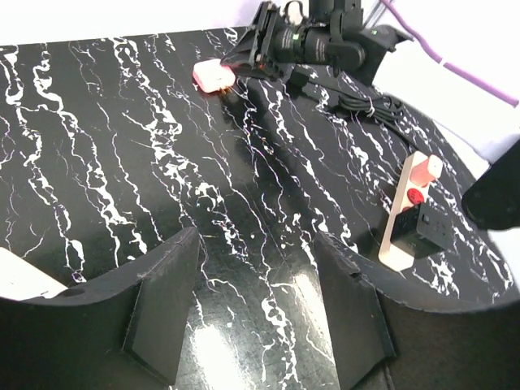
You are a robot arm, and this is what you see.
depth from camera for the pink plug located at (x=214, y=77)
Approx. 54.6 cm

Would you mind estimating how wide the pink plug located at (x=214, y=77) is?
Approx. 6.8 cm

